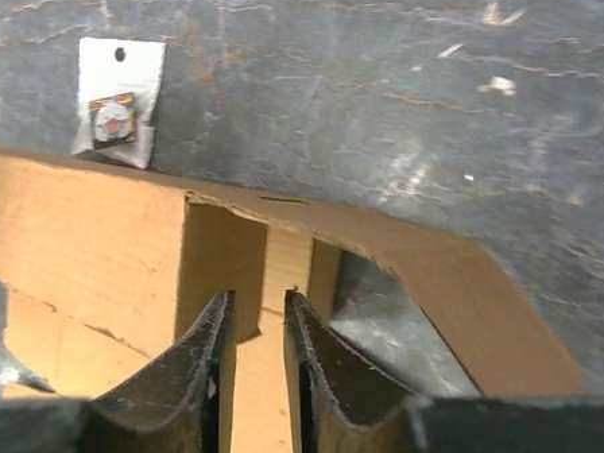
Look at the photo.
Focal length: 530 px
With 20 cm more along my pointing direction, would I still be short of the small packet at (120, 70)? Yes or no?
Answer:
no
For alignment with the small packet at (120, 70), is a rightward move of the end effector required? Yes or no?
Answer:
no
